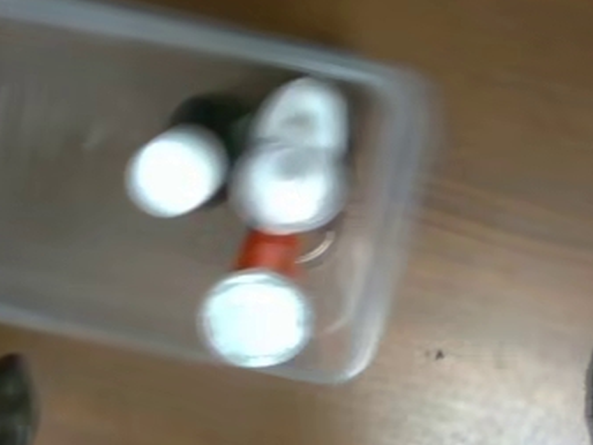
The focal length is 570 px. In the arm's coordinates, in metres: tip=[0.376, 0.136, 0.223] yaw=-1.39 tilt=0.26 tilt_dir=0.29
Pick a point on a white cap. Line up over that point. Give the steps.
White cap: at (179, 166)
Going straight down, the gripper lands at: (300, 220)
Error right in the image: about -0.044 m
Error up in the image: about 0.019 m
Image right, in the arm's axes = (cos(yaw), sin(yaw)) = (cos(-1.39), sin(-1.39)) = (0.180, -0.984)
Image up, in the arm's axes = (-sin(yaw), cos(yaw)) = (0.984, 0.180)
Move = error right * image right + error up * image up = -0.044 * (0.180, -0.984) + 0.019 * (0.984, 0.180) = (0.011, 0.047) m
Target = tip + move = (0.376, 0.136) + (0.011, 0.047) = (0.387, 0.183) m
Distance to move = sqrt(0.011^2 + 0.047^2) = 0.048 m
Lined up before the move (within 0.02 m)? 0.048 >= 0.02, so no
